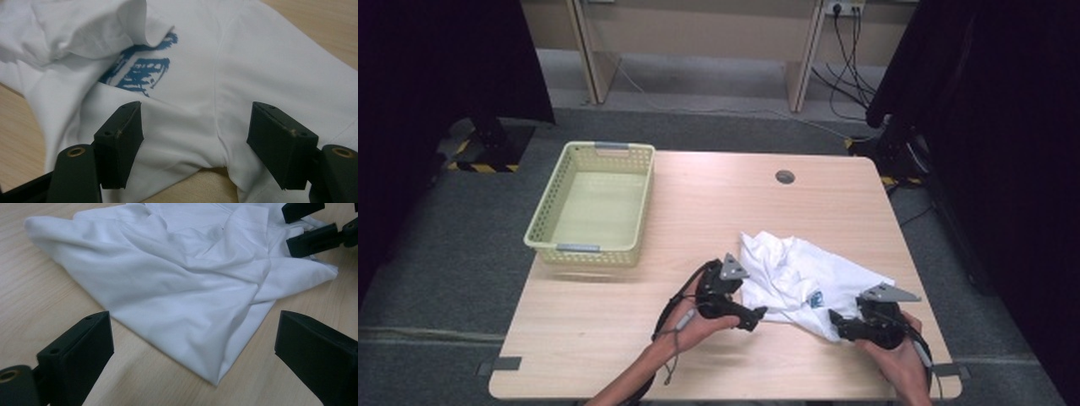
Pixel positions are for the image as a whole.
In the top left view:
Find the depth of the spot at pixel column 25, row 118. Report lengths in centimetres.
12.3 centimetres

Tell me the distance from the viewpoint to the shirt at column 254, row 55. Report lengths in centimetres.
13.8 centimetres

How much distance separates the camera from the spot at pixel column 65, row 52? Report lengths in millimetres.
107 millimetres

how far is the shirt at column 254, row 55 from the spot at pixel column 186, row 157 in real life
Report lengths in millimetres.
95 millimetres

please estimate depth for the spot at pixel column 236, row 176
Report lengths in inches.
3.4 inches

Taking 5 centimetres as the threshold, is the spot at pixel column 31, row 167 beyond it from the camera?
yes

